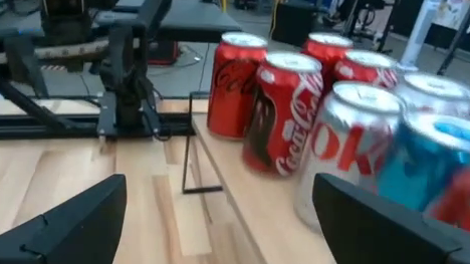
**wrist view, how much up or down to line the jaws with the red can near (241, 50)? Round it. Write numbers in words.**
Up by one centimetre.

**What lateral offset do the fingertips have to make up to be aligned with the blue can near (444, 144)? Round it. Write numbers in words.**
Right by twelve centimetres.

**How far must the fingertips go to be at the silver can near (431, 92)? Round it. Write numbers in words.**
Twenty-six centimetres.

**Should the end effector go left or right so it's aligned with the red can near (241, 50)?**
Right.

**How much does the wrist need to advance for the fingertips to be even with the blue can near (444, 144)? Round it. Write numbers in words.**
Six centimetres.

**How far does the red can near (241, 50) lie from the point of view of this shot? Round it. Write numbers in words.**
Thirty-six centimetres.

